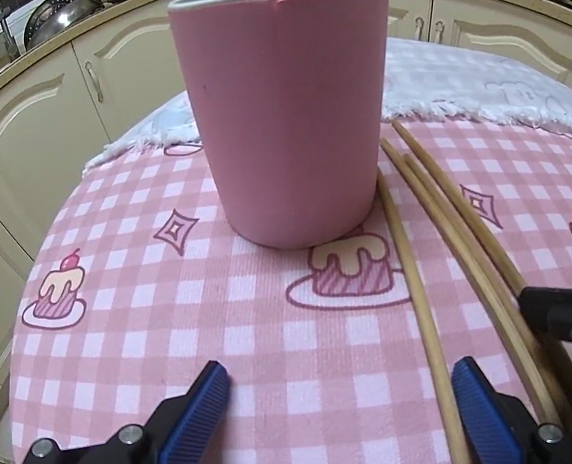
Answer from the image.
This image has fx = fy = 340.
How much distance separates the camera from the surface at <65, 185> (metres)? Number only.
0.883
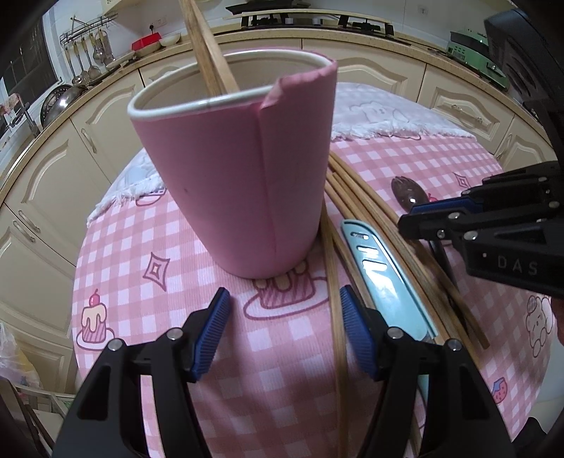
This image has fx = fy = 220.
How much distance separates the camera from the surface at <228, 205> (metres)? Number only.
0.073
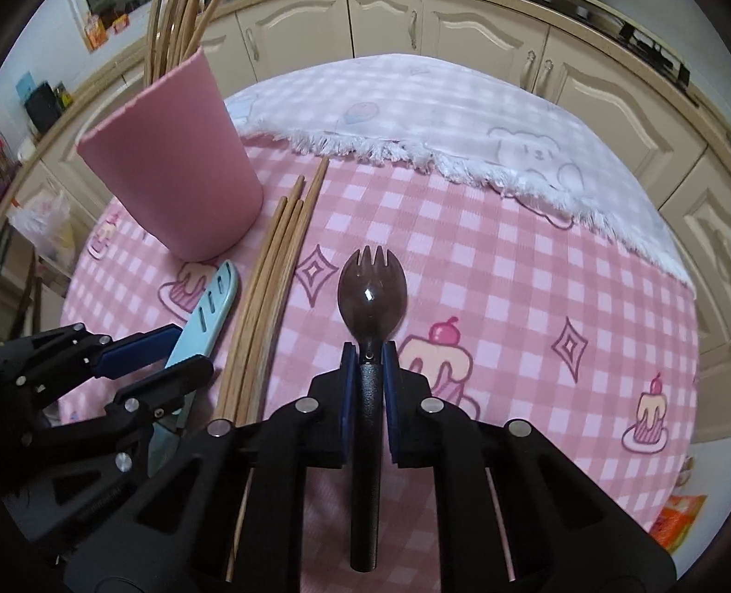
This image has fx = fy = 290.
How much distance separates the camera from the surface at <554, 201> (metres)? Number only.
0.149
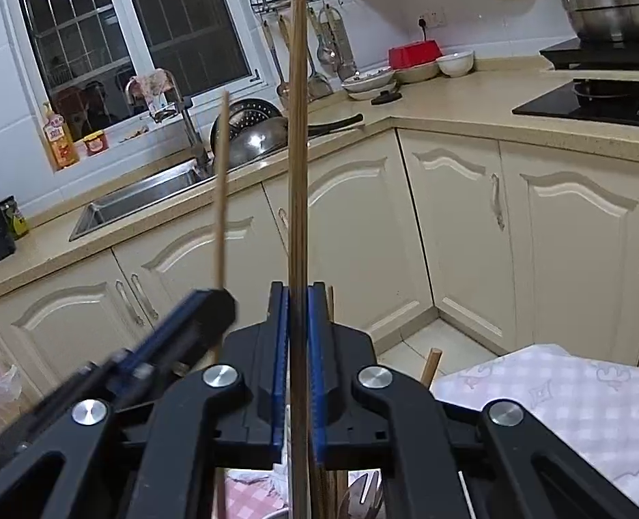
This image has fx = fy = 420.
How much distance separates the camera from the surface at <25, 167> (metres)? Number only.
1.257
